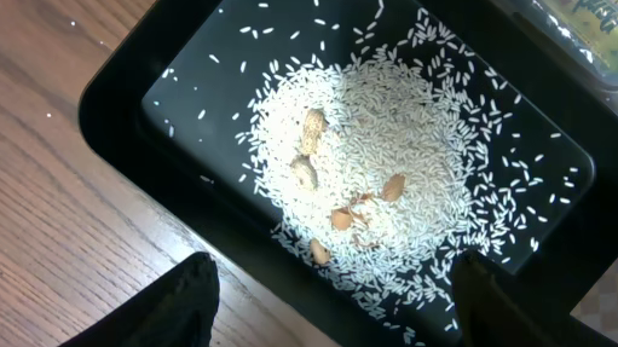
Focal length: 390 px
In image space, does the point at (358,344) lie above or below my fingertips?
below

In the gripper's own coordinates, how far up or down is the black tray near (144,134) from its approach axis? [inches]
1.2 in down

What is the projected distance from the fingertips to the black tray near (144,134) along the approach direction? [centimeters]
13.9 cm

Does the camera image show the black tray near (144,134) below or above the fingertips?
above

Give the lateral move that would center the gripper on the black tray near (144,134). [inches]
4.4 in to the left

